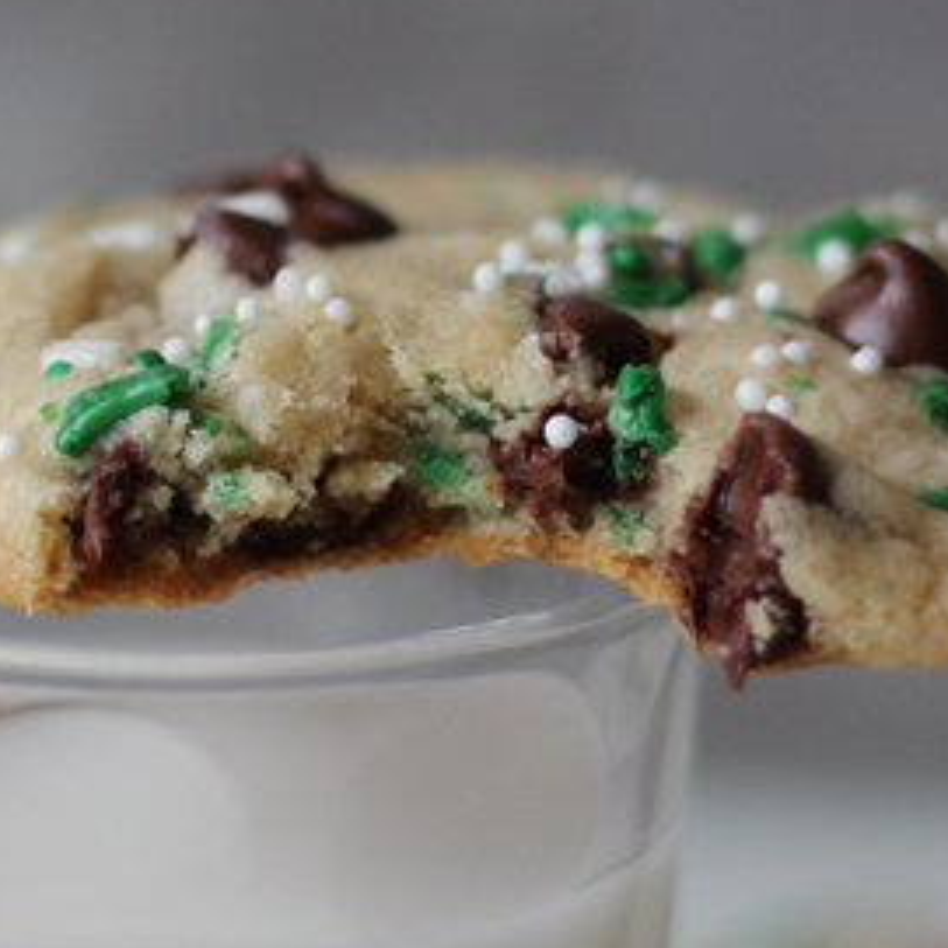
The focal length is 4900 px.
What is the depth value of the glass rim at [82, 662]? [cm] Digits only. 24.2
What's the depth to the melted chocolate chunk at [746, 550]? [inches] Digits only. 9.2
